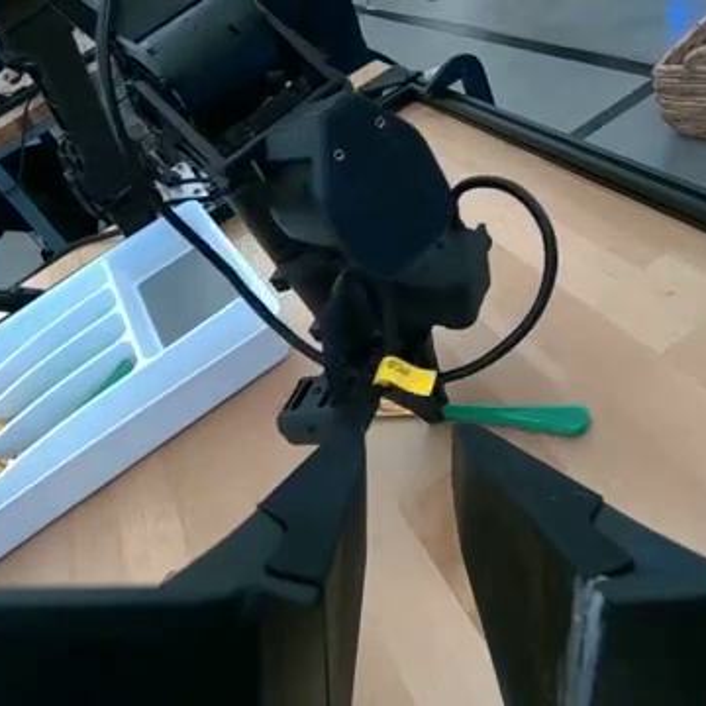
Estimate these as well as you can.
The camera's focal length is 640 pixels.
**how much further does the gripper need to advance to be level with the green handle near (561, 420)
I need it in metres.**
0.253 metres

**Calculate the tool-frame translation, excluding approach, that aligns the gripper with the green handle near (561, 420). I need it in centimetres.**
11.8 centimetres to the right, then 12.1 centimetres down

